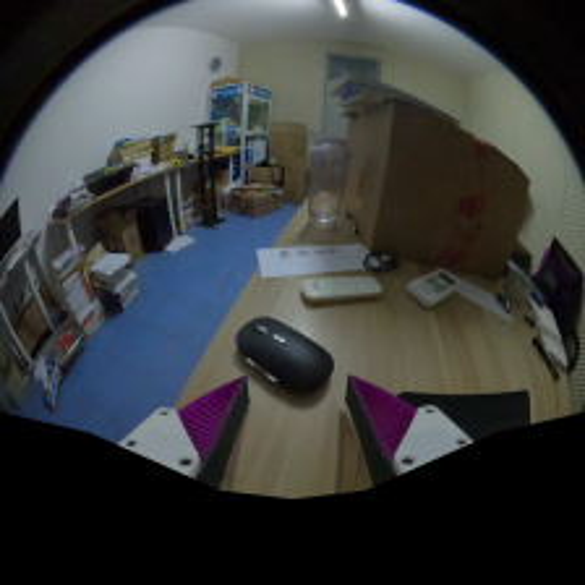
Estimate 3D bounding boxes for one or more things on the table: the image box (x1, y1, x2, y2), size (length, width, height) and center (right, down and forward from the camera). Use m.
black computer mouse: [235, 316, 334, 392]; [0.097, 0.049, 0.031]; [-0.010, 0.064, 0.218] m

